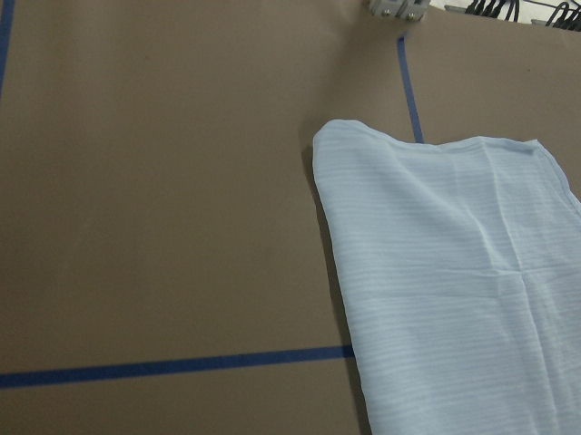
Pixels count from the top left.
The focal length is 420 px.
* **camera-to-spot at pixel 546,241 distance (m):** 0.447
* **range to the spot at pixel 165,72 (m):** 0.395
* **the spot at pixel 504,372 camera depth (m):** 0.380
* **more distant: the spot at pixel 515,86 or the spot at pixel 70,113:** spot at pixel 515,86
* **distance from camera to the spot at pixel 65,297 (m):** 0.310
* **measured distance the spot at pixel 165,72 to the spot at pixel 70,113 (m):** 0.093
